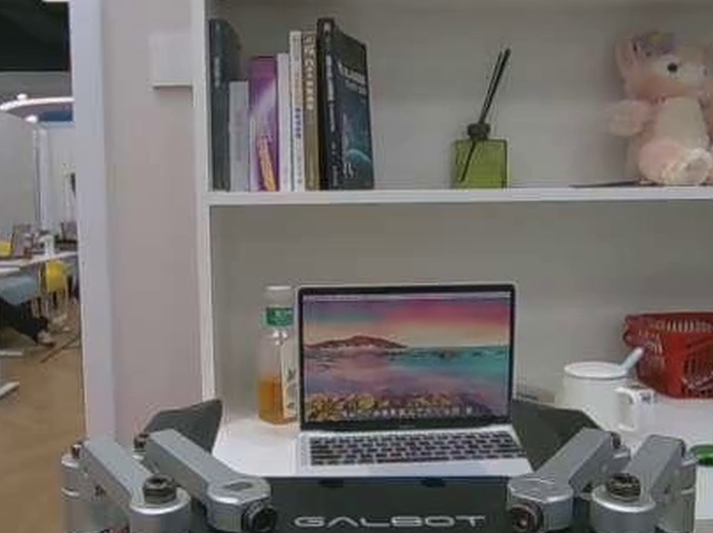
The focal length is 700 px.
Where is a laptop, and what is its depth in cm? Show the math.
Location: (404, 377)
Endpoints: (300, 379), (513, 379)
Span in the image = 513 − 300 = 213 px
Actual span ≈ 29.3 cm
Distance = focal length × actual span ÷ span in the image = 700 × 29.3 ÷ 213 = 96.3 cm
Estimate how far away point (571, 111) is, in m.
1.230
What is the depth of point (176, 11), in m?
1.194
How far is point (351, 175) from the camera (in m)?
1.085
